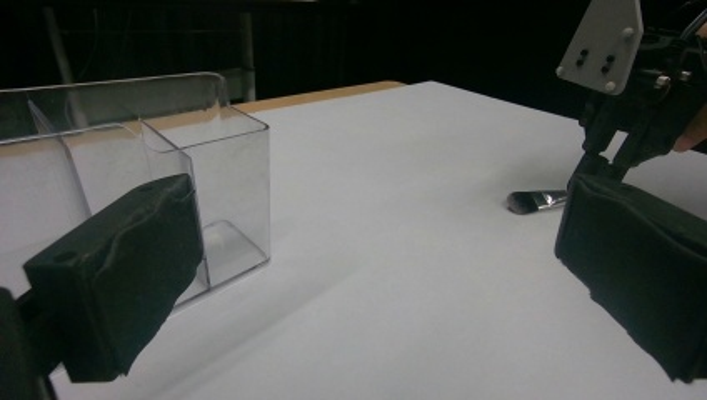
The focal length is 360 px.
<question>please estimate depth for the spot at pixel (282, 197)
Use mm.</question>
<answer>292 millimetres</answer>
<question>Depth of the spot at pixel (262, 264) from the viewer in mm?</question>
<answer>220 millimetres</answer>
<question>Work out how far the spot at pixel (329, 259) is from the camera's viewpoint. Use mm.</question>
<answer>232 millimetres</answer>
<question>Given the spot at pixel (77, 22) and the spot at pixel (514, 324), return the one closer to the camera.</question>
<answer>The spot at pixel (514, 324)</answer>
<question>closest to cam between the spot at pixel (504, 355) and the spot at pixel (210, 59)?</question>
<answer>The spot at pixel (504, 355)</answer>
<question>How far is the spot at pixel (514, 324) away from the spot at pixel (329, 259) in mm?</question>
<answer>113 millimetres</answer>
